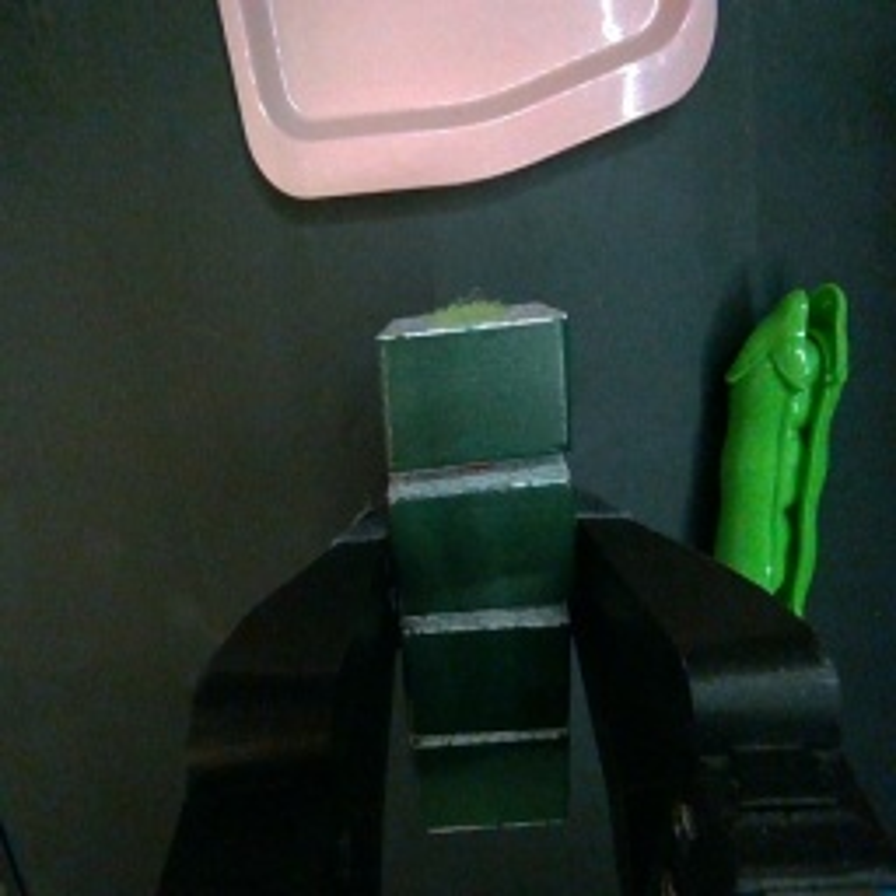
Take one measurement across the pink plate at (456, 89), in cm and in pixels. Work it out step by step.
Physical size ≈ 13.9 cm
Opposite edges: (239, 99), (677, 99)
Size in pixels = 677 − 239 = 438 px
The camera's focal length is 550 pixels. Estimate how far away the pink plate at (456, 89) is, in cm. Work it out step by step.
Distance = focal length × physical size ÷ size in pixels = 550 × 13.9 ÷ 438 = 17.5 cm
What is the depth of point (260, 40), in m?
0.174
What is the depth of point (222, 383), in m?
0.199
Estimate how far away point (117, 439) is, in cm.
20.2
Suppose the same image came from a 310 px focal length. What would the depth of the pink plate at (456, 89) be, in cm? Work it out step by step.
Distance = focal length × physical size ÷ size in pixels = 310 × 13.9 ÷ 438 = 9.8 cm
